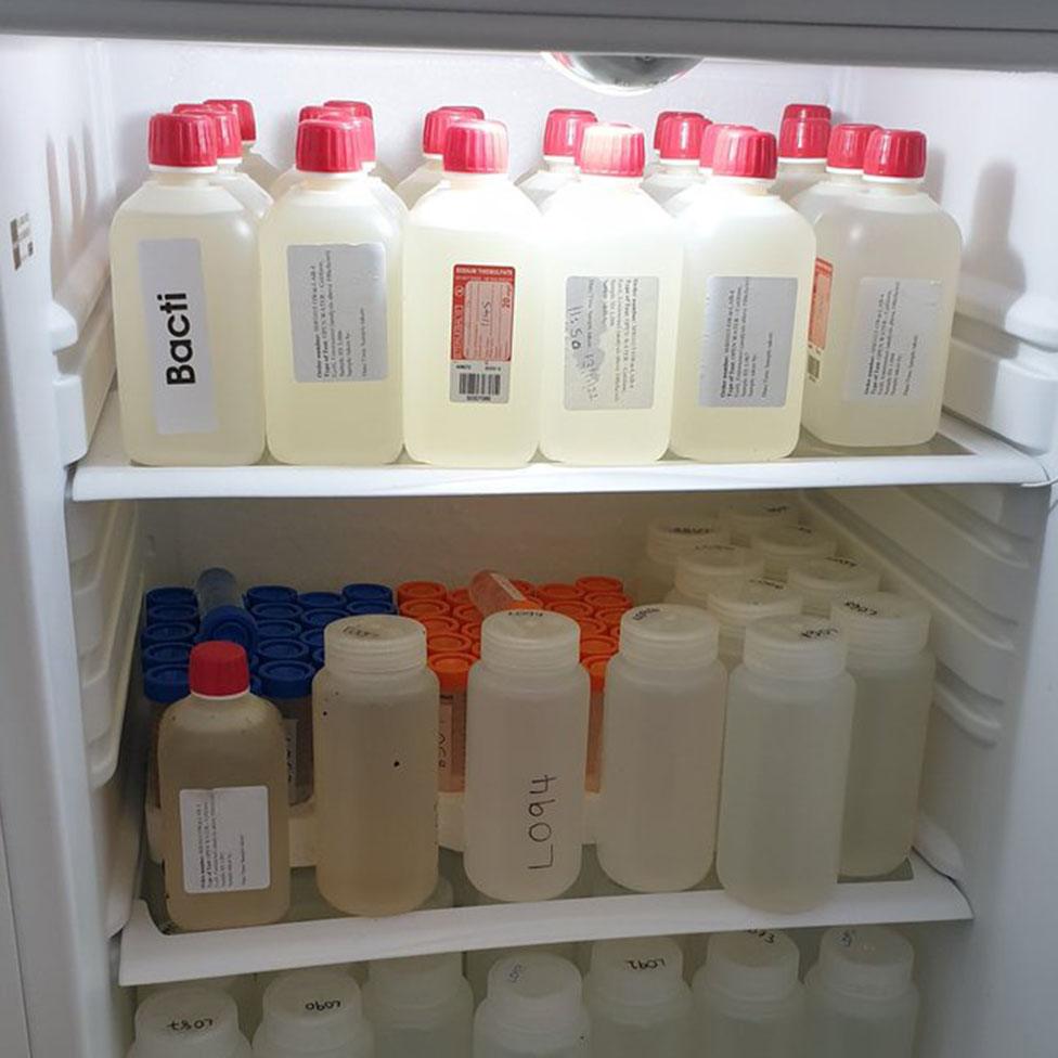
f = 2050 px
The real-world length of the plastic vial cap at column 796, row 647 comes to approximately 2.2 inches.
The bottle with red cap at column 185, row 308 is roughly 2.8 inches across.
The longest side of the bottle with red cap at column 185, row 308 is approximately 6.8 inches.
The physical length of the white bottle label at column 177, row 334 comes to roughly 3.8 inches.
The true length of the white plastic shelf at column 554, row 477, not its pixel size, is 19.3 inches.
